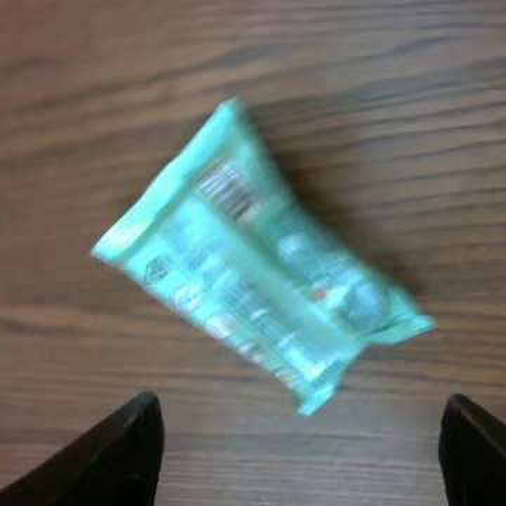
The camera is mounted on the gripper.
(1) left/right + up/down from the gripper's centerline to the barcode at pixel (229, 194)
Give it in cm.
Solution: Left: 3.0 centimeters / up: 1.3 centimeters
(2) Tell me how much farther the gripper must advance to line up with the barcode at pixel (229, 194). Give it in cm.
Solution: Approximately 11.2 centimeters
(3) From the tips of the fingers, how far is it to the green packet at pixel (217, 241)? Give it in cm.
Solution: Approximately 11.2 centimeters
